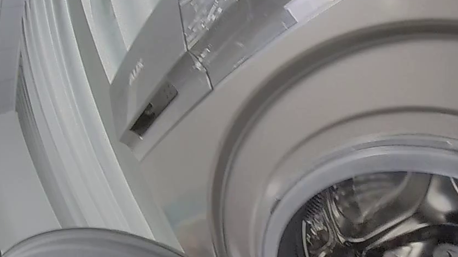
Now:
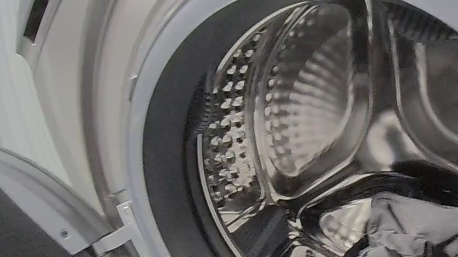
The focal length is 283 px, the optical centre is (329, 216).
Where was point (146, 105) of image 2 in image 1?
[286, 216]
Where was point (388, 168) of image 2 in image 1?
[443, 217]
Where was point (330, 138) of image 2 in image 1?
[392, 194]
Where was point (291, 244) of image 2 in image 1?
out of view
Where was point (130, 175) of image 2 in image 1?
out of view
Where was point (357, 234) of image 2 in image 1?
out of view
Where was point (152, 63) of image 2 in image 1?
[296, 192]
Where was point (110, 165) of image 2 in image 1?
[235, 244]
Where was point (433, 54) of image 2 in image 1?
out of view
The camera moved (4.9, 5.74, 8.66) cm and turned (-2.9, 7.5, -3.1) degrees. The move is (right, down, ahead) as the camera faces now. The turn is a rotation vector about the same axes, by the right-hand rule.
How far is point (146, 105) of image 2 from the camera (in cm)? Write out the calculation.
In image 1: (286, 216)
Lens distortion: too large to triangulate
Depth by eye ≈ 15.8 cm
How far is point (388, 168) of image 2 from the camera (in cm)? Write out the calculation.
In image 1: (443, 217)
Lens distortion: small
Corrected for the turn = (443, 217) rotated by (2.9, -7.5, 3.1) degrees = (402, 208)
Parallax in y = 208 - 168 = 40 px
Pixels from centre = 208 - 216 = -8 px
Depth = (focal length * move down - pixels from centre * move ahead) / parallax = (283 * 5.74 - (-8) * 8.66) / 40 = (1624.42 - (-69.28)) / 40 = 1693.7 / 40 = 42.3 cm
